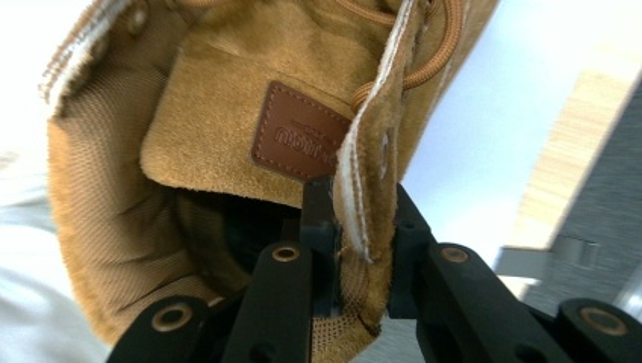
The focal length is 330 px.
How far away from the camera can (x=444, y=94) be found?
197mm

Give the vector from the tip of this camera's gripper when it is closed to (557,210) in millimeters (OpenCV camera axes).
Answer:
(138, 9, 89)

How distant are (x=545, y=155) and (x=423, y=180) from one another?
0.074 metres

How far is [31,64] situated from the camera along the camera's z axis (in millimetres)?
238

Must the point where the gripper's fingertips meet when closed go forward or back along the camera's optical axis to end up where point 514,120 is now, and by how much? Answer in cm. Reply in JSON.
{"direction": "forward", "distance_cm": 8.2}

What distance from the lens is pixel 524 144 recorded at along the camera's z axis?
0.196 m

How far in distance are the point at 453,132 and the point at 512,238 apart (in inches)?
3.10

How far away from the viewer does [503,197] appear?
0.671 ft

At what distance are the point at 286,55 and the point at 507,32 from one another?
130 millimetres

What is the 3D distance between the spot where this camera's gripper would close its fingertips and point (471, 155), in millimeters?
126

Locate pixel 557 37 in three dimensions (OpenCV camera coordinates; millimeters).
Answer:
(134, -82, 183)

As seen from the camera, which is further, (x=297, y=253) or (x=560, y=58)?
(x=560, y=58)

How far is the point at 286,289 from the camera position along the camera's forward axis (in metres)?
0.062

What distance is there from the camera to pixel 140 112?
11.2 centimetres

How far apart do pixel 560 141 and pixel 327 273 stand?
7.49 inches

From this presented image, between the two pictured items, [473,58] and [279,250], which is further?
[473,58]

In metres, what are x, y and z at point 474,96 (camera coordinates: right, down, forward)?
(0.093, -0.052, 0.195)

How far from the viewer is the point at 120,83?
0.355 ft

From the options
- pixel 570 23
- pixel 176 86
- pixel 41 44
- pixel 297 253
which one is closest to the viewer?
pixel 297 253

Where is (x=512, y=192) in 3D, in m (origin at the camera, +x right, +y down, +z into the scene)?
(0.120, 0.006, 0.203)

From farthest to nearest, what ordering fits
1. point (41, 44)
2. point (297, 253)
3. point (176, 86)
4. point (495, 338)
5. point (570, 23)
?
point (41, 44) > point (570, 23) > point (176, 86) > point (297, 253) > point (495, 338)

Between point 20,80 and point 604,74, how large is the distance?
390 millimetres

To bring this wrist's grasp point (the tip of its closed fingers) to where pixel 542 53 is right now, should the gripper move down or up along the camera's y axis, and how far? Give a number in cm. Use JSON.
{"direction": "up", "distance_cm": 8.2}

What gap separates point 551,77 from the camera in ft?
0.614

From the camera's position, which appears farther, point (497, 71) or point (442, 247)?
point (497, 71)

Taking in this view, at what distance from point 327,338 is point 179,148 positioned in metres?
0.077

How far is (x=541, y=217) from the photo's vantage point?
0.669ft
